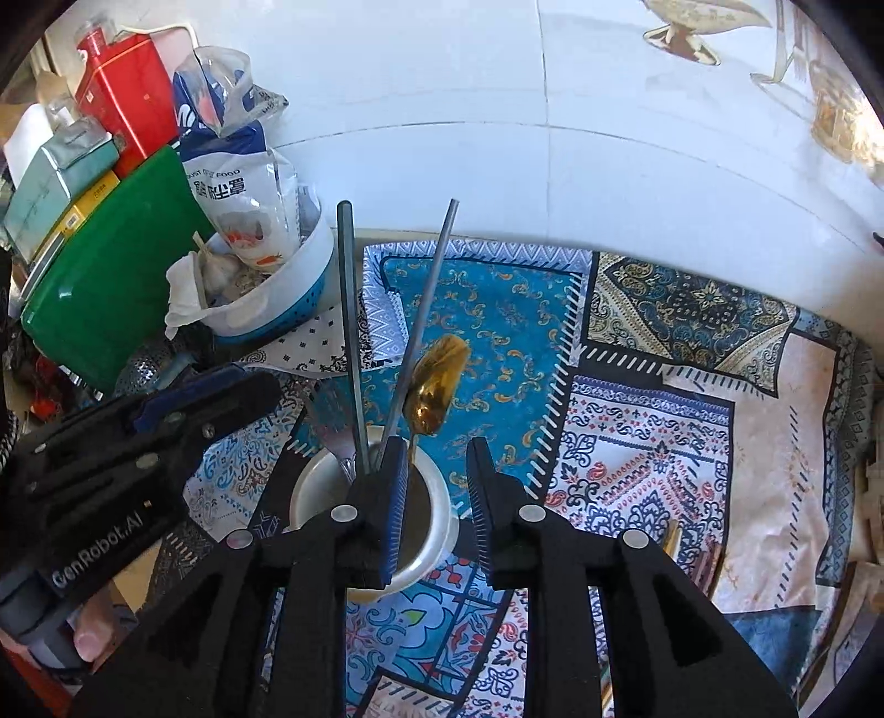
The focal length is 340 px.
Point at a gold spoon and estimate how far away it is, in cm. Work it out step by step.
Position in the image: (434, 380)
Edge pixels: (408, 390), (448, 405)
Size in pixels = sqrt((448 - 408)^2 + (405 - 390)^2) = 43 px
Physical size: about 2.0 cm
Distance from the camera = focal length * physical size / size in pixels = 340 * 2.0 / 43 = 15.8 cm
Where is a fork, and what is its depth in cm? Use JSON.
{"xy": [330, 415], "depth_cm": 31.3}
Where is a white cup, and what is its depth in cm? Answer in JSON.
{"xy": [431, 524], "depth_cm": 15.7}
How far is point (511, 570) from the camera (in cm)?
6.5
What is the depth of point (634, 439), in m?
0.243
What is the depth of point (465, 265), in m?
0.351
